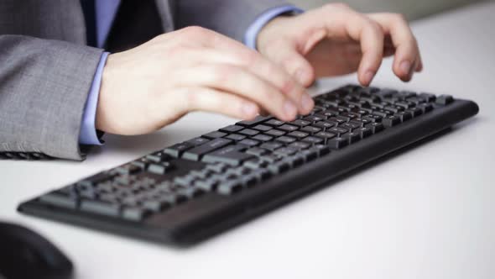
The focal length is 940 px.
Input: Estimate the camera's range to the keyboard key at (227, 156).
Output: ~71.8 cm.
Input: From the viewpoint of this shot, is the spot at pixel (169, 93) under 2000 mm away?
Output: Yes.
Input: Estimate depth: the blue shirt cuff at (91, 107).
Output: ~79.5 cm.
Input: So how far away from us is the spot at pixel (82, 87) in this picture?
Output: ~78.7 cm.
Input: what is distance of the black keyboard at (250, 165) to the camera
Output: ~70.0 cm.
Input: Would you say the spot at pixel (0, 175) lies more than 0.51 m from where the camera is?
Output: Yes.
